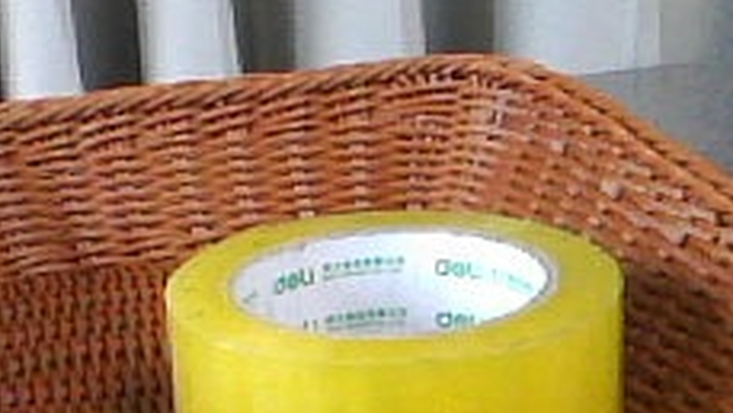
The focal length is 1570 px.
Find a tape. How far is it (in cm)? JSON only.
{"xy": [395, 366], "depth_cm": 33.0}
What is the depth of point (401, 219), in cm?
42.5
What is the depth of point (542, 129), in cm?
51.8
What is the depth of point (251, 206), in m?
0.552
